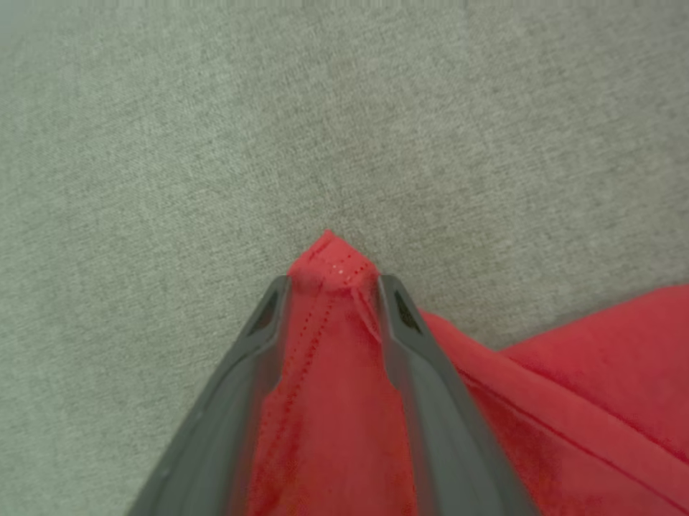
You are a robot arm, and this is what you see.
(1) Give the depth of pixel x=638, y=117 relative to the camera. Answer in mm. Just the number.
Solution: 96
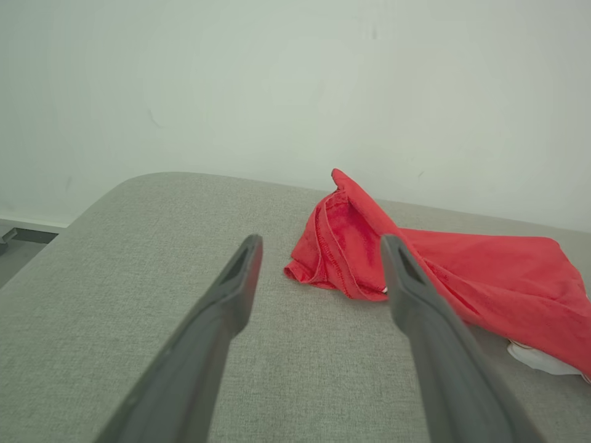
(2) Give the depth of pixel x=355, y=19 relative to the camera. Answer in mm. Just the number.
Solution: 502
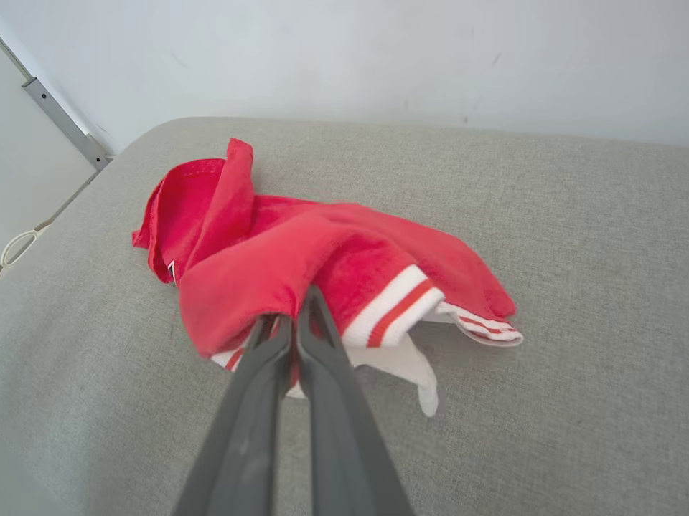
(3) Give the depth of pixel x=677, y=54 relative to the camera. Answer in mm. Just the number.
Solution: 403
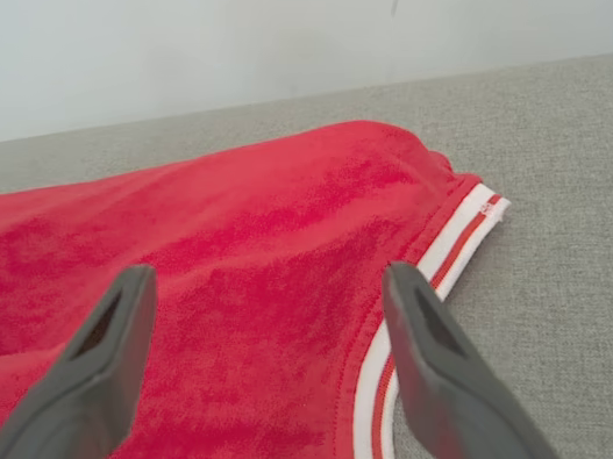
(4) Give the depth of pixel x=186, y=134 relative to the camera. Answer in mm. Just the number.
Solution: 410
